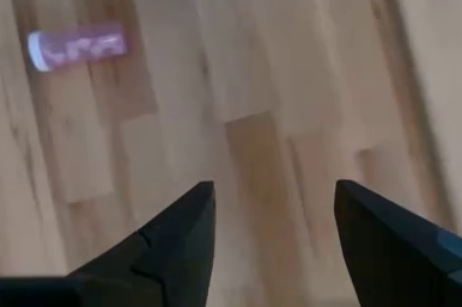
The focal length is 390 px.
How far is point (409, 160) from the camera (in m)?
0.298
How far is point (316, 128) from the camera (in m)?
0.294
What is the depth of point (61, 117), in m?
0.281
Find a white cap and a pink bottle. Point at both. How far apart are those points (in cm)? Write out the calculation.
White cap: at (34, 40), depth ≈ 26.7 cm
Pink bottle: at (91, 43), depth ≈ 28.2 cm
Gap across the image ≈ 3.4 cm
Depth gap = 28.2 - 26.7 = 1.5 cm
Distance = sqrt(gap across the image^2 + depth gap^2) = sqrt(3.4^2 + 1.5^2) = 3.7 cm
